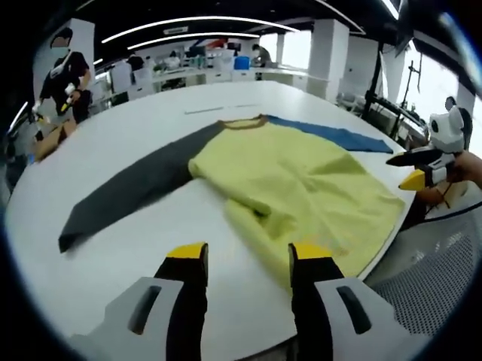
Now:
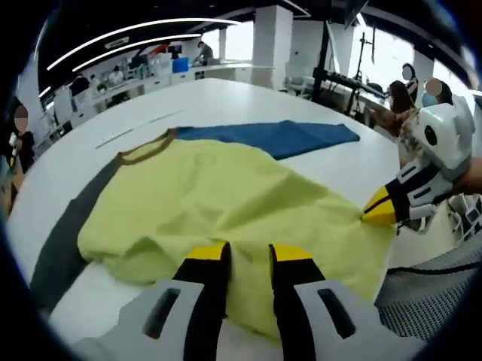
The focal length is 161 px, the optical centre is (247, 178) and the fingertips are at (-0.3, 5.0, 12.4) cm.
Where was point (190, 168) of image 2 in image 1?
[284, 141]
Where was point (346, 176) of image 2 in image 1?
[380, 170]
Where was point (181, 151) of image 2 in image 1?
[274, 130]
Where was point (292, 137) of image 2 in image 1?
[347, 140]
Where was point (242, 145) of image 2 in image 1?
[317, 136]
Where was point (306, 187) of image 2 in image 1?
[356, 164]
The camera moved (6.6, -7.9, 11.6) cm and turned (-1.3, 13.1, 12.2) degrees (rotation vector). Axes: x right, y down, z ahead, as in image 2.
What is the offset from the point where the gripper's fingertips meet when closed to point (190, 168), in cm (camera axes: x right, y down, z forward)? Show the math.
In image 1: (284, 141)
Lens distortion: too large to triangulate
Depth by eye ≈ 22.2 cm
Right of the camera ≈ -8.3 cm
Down from the camera ≈ -1.5 cm
From the fingertips = (right, down, depth) - fingertips = (-8.3, -1.5, 22.2) - (-0.3, 5.0, 12.4) = (-8.0, -6.5, 9.8) cm
Between the fingers? no
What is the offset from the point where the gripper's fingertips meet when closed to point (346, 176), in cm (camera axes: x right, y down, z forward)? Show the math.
In image 1: (380, 170)
Lens distortion: too large to triangulate
Depth by eye ≈ 22.6 cm
Right of the camera ≈ 16.1 cm
Down from the camera ≈ -0.3 cm
From the fingertips = (right, down, depth) - fingertips = (16.1, -0.3, 22.6) - (-0.3, 5.0, 12.4) = (16.4, -5.3, 10.2) cm
Between the fingers? no
